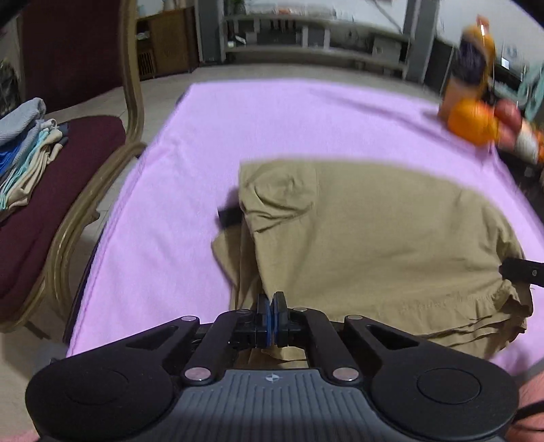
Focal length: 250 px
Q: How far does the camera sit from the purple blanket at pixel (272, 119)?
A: 362 millimeters
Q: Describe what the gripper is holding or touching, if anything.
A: The gripper's fingertips appear to be at the near edge of the khaki fabric.
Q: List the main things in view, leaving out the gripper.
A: Khaki cloth item, pale purple covering, chair, stacked fabrics
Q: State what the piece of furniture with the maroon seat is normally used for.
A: Sitting on
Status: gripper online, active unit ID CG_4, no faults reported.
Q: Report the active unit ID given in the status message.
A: CG_4
